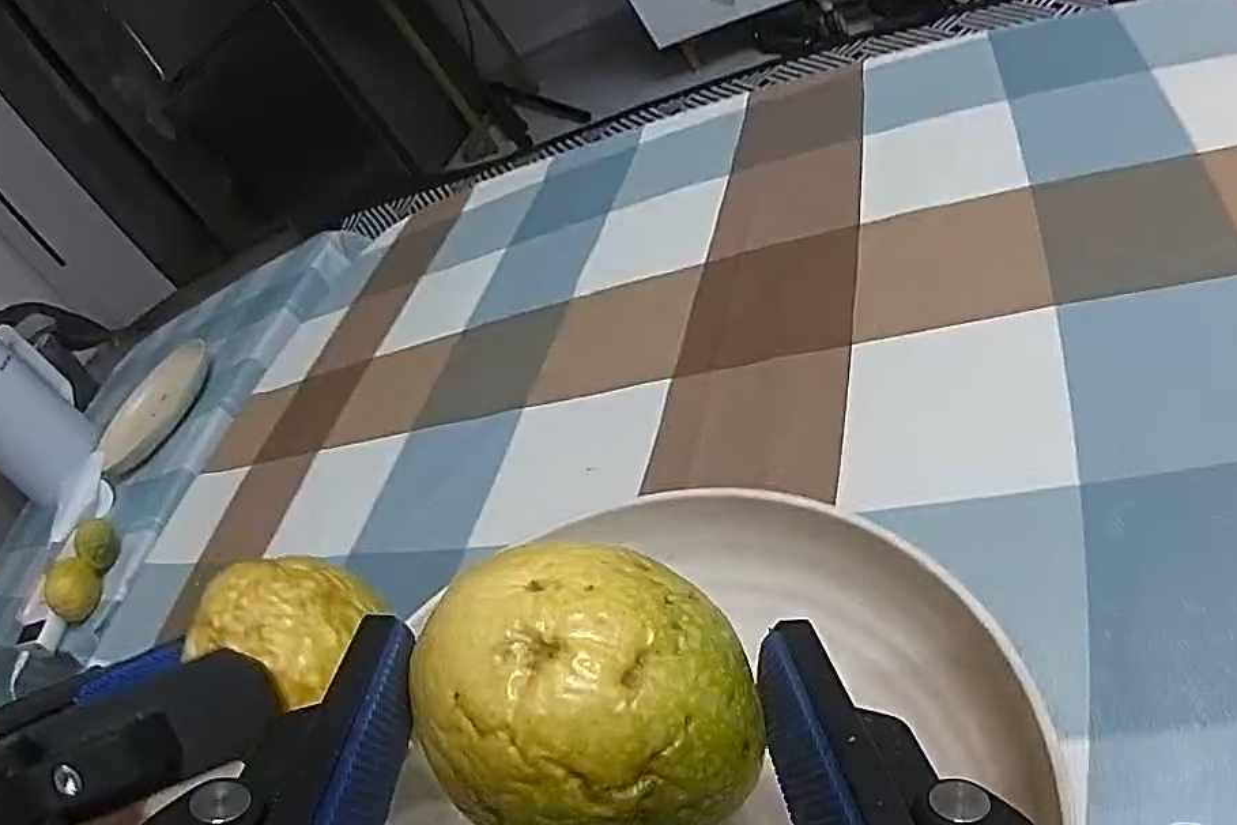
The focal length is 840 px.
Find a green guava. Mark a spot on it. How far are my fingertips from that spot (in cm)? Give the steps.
Where the fingertips would meet: at (593, 668), depth ≈ 12.9 cm
Green guava: at (581, 690), depth ≈ 9.6 cm
Ahead = object depth − fingertip depth = 9.6 − 12.9 = -3.3 cm
Right of the fingertips ≈ -0.2 cm
Down from the fingertips ≈ -0.7 cm
Straight-line distance = √(ahead² + right² + down²) = √((-3.3)² + (-0.2)² + (-0.7)²) = 3.4 cm
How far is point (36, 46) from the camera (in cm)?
204.4
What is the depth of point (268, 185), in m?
2.227
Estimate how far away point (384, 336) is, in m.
0.452
